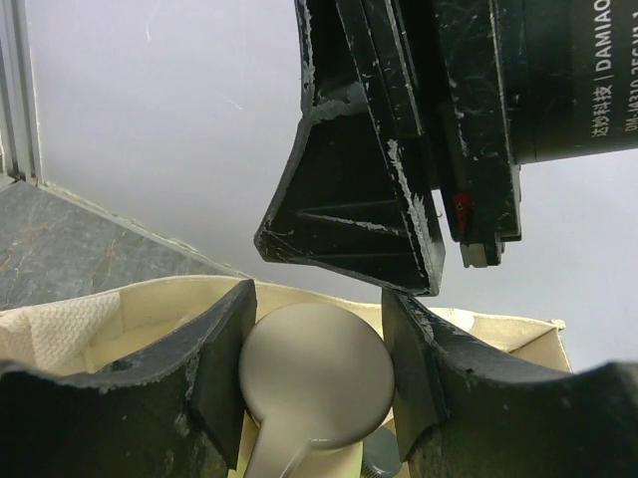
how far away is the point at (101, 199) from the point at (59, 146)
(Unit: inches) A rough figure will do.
4 in
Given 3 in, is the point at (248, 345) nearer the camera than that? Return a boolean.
false
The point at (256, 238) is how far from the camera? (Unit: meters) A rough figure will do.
0.16 m
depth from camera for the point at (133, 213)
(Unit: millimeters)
593 mm
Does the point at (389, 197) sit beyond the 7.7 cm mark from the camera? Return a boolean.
true
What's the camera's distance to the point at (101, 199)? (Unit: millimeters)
589 mm
